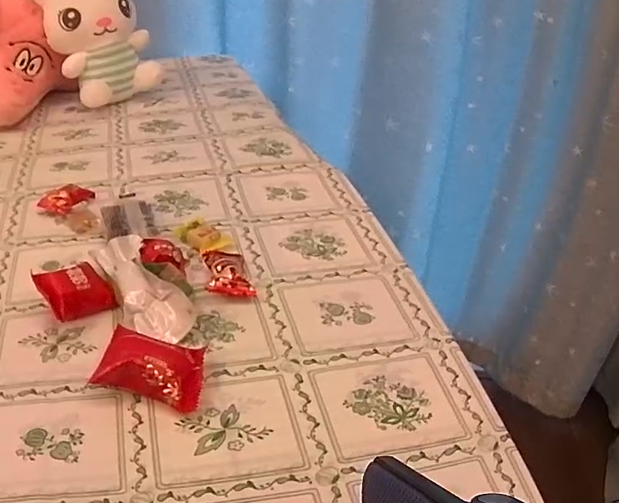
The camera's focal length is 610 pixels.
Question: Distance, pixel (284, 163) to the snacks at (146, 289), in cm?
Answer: roughly 26.0 cm

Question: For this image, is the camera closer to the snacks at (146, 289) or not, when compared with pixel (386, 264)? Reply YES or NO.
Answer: YES.

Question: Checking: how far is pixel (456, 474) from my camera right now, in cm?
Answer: Looks like 33.9 cm.

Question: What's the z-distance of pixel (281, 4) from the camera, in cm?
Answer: Maybe 98.2 cm.

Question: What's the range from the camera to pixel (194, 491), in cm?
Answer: Approximately 31.5 cm.

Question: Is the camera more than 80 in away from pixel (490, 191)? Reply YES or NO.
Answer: NO.

